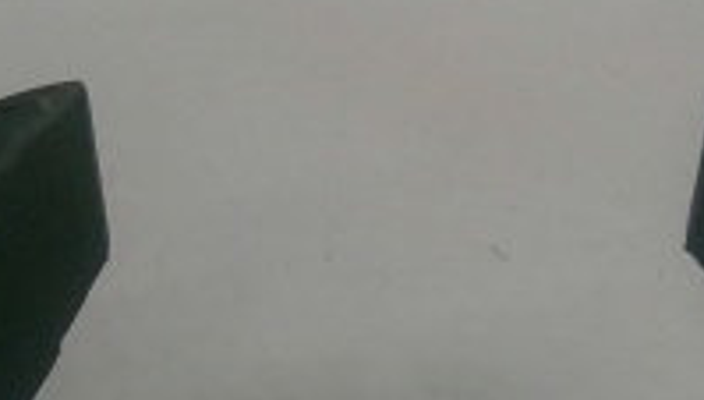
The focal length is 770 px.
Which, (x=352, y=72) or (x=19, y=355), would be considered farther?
(x=352, y=72)

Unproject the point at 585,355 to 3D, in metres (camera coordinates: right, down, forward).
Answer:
(0.053, 0.035, 0.174)

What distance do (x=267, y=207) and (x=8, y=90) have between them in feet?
0.26

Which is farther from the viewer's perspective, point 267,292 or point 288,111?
point 288,111

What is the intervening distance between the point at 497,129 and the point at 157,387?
0.12 metres

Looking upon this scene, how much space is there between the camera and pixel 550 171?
21.6 centimetres

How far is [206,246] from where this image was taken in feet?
0.59

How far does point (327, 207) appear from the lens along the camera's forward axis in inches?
7.63

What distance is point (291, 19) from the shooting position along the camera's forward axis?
248mm

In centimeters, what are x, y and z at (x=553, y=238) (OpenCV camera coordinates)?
(5.2, 1.0, 19.8)

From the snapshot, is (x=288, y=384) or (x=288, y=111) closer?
(x=288, y=384)

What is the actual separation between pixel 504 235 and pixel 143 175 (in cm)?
9.2

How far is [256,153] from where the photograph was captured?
0.664ft

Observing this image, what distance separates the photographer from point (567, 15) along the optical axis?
0.907 feet

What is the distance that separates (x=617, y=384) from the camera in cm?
17.0

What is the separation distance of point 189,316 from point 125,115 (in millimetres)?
67

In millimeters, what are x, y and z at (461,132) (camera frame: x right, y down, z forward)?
(32, -20, 221)

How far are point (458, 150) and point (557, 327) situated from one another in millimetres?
60

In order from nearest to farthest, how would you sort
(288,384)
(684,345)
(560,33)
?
(288,384) → (684,345) → (560,33)

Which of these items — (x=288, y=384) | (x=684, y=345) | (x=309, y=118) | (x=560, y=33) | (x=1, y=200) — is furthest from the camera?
(x=560, y=33)

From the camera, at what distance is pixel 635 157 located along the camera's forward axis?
226 mm

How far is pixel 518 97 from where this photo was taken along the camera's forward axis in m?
0.24

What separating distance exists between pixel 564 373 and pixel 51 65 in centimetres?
15.8
